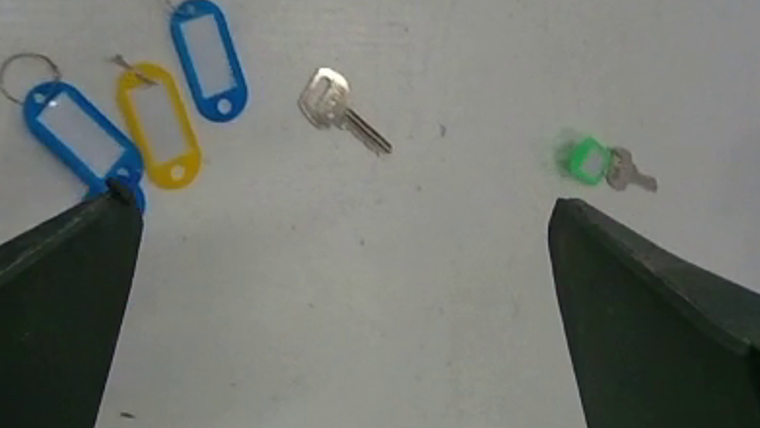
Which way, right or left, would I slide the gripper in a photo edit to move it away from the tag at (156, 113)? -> right
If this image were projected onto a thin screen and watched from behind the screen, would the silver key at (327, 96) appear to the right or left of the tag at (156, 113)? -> left
